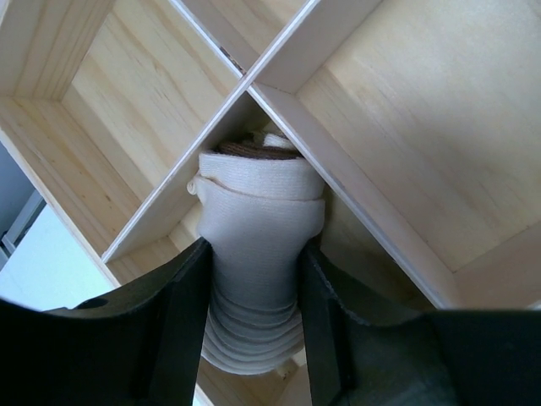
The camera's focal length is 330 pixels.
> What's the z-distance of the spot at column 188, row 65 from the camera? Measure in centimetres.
approx. 17 centimetres
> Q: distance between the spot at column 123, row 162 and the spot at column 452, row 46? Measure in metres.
approx. 0.18 metres
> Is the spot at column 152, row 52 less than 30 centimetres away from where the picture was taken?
yep
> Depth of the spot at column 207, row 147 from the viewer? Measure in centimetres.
approx. 13 centimetres
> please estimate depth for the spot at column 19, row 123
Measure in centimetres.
approx. 17 centimetres
